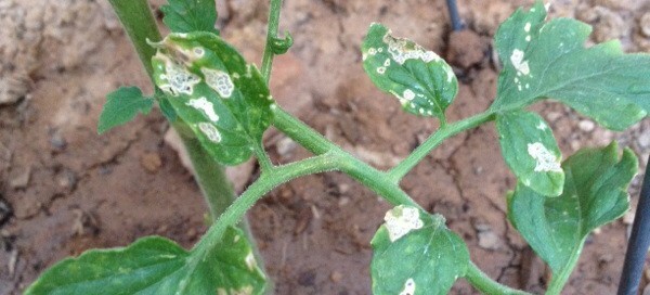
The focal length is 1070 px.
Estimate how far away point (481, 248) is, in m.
0.41
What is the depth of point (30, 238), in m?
0.42
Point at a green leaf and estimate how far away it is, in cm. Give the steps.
Pixel: (574, 206)
Edges: (531, 246), (631, 151)
Size in the image = √((631 - 531)² + (246 - 151)²) = 138 px
Physical size ≈ 4.0 cm
Distance from the camera = focal length · physical size / size in the image = 1070 · 4.0 / 138 = 31.0 cm
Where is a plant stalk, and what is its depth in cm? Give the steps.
Pixel: (436, 142)
Edges: (389, 175), (490, 112)
Size in the image = √((490 - 389)² + (175 - 112)²) = 119 px
Physical size ≈ 3.1 cm
Distance from the camera = focal length · physical size / size in the image = 1070 · 3.1 / 119 = 27.9 cm
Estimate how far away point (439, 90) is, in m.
0.28
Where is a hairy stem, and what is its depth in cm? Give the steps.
Pixel: (262, 190)
Edges: (194, 246), (335, 152)
Size in the image = √((335 - 194)² + (246 - 152)²) = 169 px
Physical size ≈ 4.1 cm
Distance from the camera = focal length · physical size / size in the image = 1070 · 4.1 / 169 = 26.0 cm
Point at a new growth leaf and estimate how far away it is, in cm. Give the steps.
Pixel: (122, 107)
Edges: (98, 124), (142, 95)
Size in the image = √((142 - 98)² + (124 - 95)²) = 53 px
Physical size ≈ 1.4 cm
Distance from the camera = focal length · physical size / size in the image = 1070 · 1.4 / 53 = 28.3 cm
